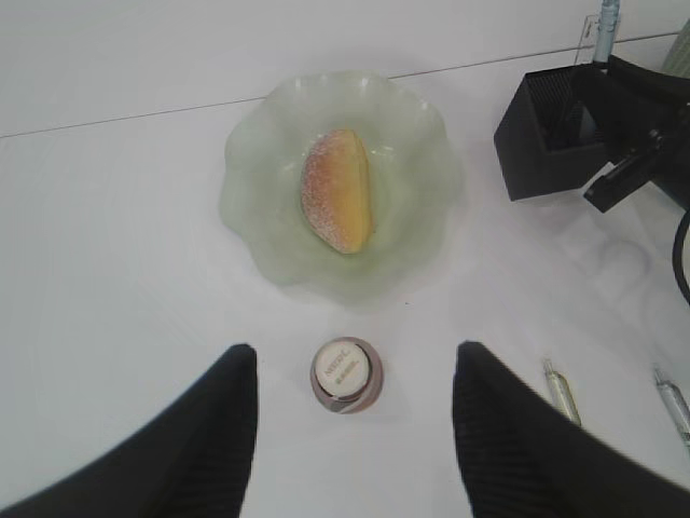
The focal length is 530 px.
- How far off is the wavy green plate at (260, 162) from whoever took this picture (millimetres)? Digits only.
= 508
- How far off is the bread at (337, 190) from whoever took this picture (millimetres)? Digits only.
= 462
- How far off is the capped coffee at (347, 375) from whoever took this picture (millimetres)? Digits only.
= 317
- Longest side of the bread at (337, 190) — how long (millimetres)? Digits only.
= 114
